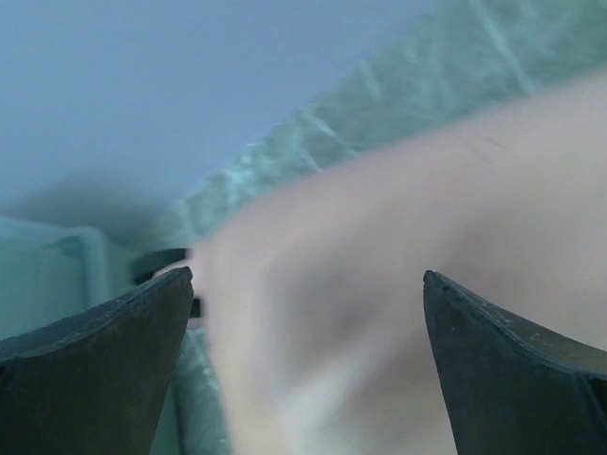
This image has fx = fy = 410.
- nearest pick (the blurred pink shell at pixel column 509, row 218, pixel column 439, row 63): The blurred pink shell at pixel column 509, row 218.
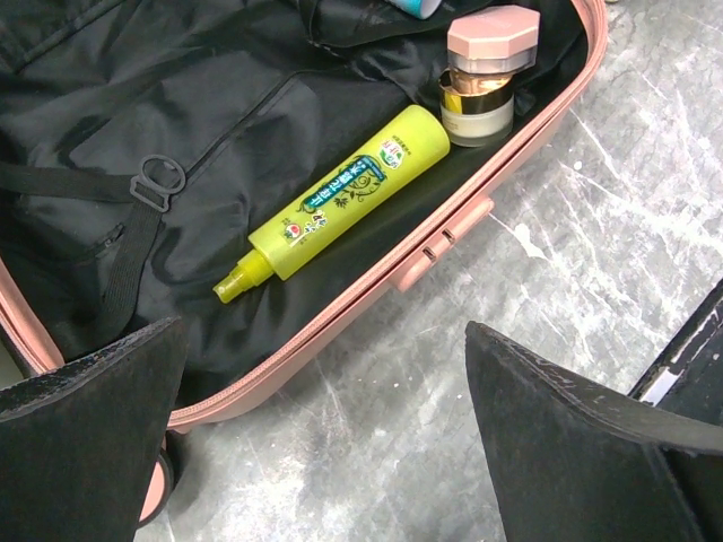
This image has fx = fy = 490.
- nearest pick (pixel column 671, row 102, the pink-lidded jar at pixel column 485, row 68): The pink-lidded jar at pixel column 485, row 68.
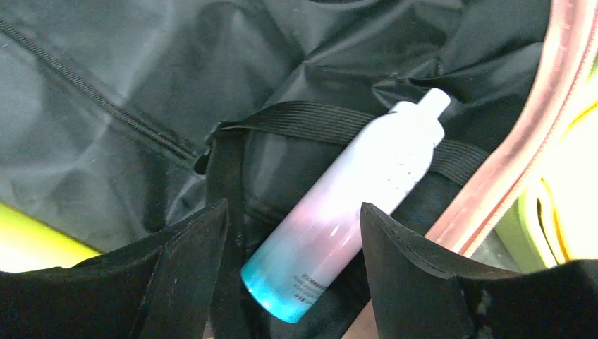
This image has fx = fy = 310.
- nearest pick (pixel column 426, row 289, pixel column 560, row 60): Pixel column 426, row 289.
